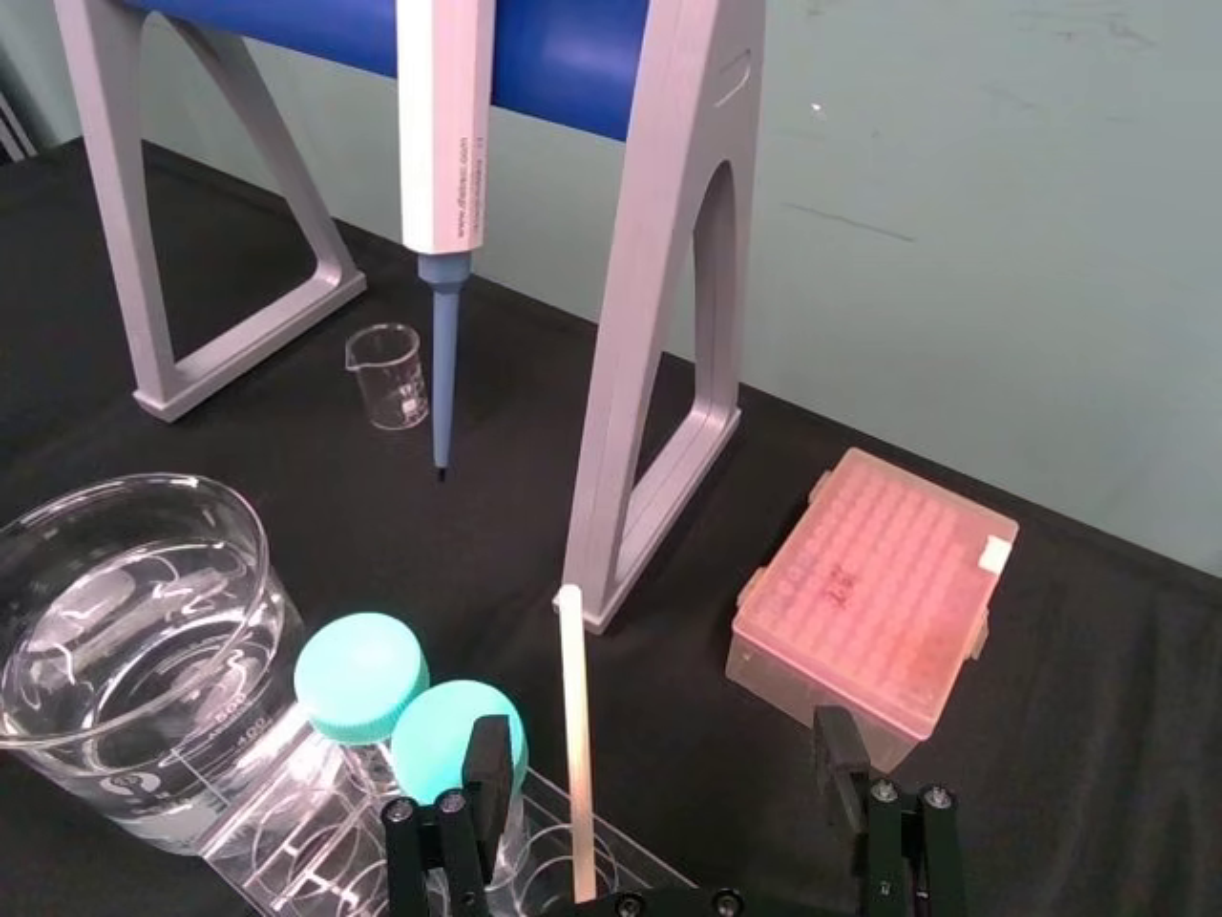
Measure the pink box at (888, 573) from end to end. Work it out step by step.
True size ≈ 12.5 cm
Endpoints: (802, 721), (939, 487)
Size in pixels = √((939 - 802)² + (721 - 487)²) = 271 px
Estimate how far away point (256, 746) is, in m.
0.246
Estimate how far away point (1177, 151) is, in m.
0.505
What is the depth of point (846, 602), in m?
0.307
